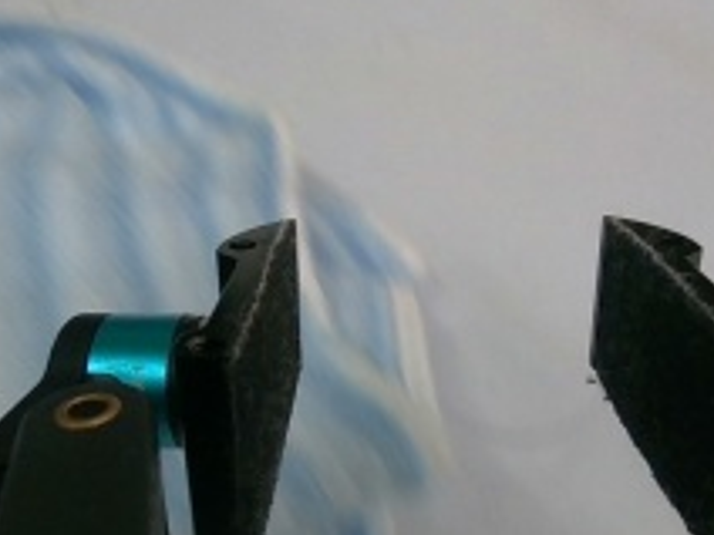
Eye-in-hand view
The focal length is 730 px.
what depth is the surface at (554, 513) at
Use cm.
Looks like 17.9 centimetres.

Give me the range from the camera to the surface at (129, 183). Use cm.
Its depth is about 24.7 centimetres.

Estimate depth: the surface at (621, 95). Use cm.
I'd say 25.0 centimetres.

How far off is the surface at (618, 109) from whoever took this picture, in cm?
Estimated at 24.7 centimetres.

